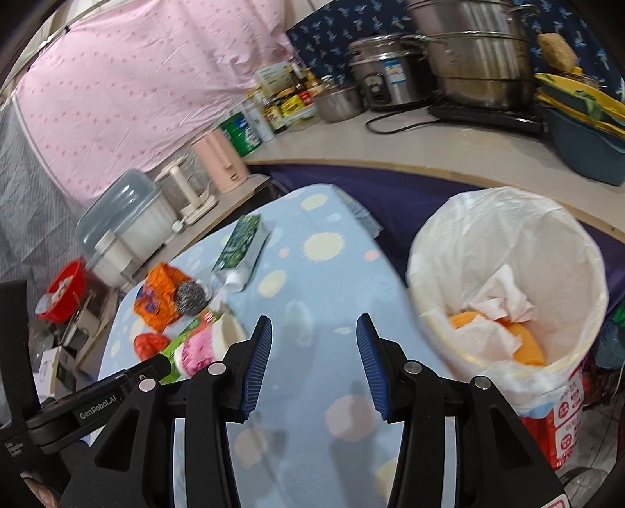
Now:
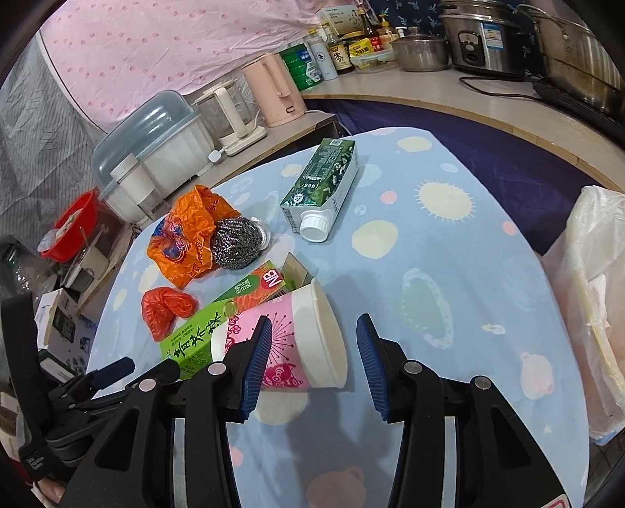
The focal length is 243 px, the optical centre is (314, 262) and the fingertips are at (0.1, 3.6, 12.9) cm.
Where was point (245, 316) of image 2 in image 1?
[193, 342]
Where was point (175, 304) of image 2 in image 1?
[156, 341]
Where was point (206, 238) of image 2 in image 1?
[171, 296]
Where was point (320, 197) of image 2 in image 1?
[233, 262]
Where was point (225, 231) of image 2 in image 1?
[181, 291]
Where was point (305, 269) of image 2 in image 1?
[228, 309]
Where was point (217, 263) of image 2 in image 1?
[180, 312]
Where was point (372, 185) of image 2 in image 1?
[275, 245]
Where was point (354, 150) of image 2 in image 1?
[260, 221]
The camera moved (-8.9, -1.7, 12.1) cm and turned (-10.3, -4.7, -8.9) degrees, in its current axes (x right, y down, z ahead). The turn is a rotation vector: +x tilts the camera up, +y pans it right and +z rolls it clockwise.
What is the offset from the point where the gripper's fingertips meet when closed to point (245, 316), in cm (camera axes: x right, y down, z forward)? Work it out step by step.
Same point in image 1: (193, 342)
Lens distortion: too large to triangulate
Depth ≈ 17.0 cm
Right of the camera ≈ -5.0 cm
Down from the camera ≈ 3.9 cm
From the fingertips = (right, down, depth) - fingertips = (-5.0, 3.9, 17.0) - (0.1, 3.6, 12.9) = (-5.1, 0.3, 4.1) cm
Between the fingers? no
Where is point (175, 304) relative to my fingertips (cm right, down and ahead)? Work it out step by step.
Same point in image 1: (156, 341)
Lens distortion: too large to triangulate
Depth ≈ 23.7 cm
Right of the camera ≈ -15.6 cm
Down from the camera ≈ 4.6 cm
From the fingertips = (right, down, depth) - fingertips = (-15.6, 4.6, 23.7) - (0.1, 3.6, 12.9) = (-15.7, 1.0, 10.8) cm
Between the fingers? no
